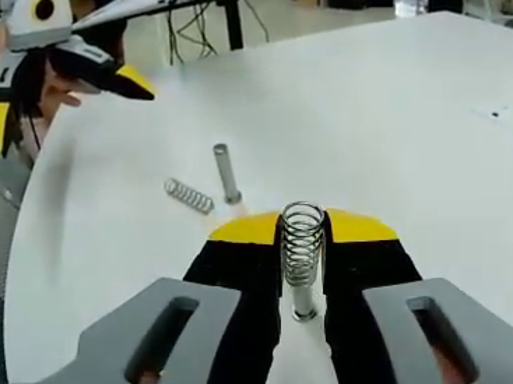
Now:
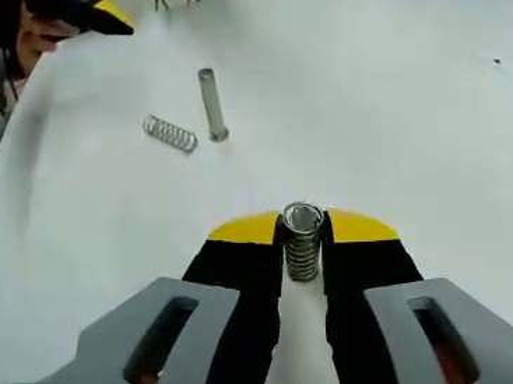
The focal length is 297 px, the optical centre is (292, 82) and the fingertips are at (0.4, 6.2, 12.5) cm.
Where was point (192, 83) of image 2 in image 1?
[207, 151]
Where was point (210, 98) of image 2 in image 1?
[224, 168]
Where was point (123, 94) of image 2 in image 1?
[144, 153]
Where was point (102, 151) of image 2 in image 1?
[125, 208]
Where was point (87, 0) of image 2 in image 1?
[109, 65]
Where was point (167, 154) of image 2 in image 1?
[186, 215]
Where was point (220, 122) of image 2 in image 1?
[233, 187]
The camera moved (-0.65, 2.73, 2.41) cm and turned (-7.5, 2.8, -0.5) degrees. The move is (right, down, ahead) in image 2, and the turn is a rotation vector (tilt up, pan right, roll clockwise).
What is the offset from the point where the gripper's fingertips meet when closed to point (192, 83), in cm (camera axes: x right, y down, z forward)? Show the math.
In image 1: (207, 151)
Lens distortion: too large to triangulate
Estimated depth: about 29.8 cm
Right of the camera: about -10.5 cm
Down from the camera: about 0.0 cm
From the fingertips = (right, down, depth) - fingertips = (-10.5, 0.0, 29.8) - (0.4, 6.2, 12.5) = (-10.9, -6.2, 17.3) cm
If I closed now, would that point be between the fingertips? no
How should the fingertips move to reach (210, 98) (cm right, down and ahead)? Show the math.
In image 1: (224, 168)
Lens distortion: too large to triangulate
Estimated depth: about 20.3 cm
Right of the camera: about -5.8 cm
Down from the camera: about 1.1 cm
From the fingertips = (right, down, depth) - fingertips = (-5.8, 1.1, 20.3) - (0.4, 6.2, 12.5) = (-6.2, -5.1, 7.8) cm
If I closed now, would that point be between the fingertips? no
